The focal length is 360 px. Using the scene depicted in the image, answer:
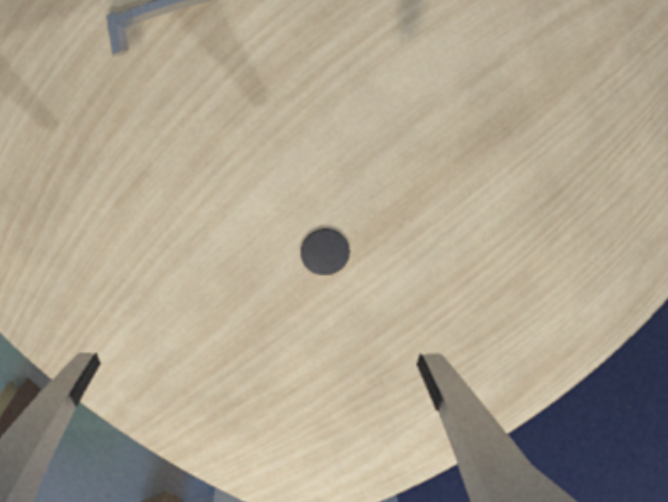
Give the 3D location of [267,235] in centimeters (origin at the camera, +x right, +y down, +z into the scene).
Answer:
(-3.1, -0.7, 16.7)

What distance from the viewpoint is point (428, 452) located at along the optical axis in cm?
25.5

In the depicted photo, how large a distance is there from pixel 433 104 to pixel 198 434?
25.2 centimetres

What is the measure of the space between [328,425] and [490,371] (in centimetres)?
11.9

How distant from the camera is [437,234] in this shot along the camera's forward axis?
0.580ft

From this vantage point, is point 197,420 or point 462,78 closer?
point 462,78

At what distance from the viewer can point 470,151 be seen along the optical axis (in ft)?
0.529

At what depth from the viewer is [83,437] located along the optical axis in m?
1.246

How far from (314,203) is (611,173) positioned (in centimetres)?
18.5

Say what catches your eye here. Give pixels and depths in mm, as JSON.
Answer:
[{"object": "hex key", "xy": [150, 12], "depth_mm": 113}, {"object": "coin", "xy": [324, 252], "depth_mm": 172}]

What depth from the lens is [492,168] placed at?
6.53 inches

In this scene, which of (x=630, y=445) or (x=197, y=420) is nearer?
(x=197, y=420)

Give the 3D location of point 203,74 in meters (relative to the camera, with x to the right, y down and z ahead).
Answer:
(-0.054, -0.077, 0.134)

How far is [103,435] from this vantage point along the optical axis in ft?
4.086

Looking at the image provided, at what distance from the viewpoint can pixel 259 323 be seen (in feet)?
0.610

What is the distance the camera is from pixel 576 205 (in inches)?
7.07

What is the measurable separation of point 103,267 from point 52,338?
76mm
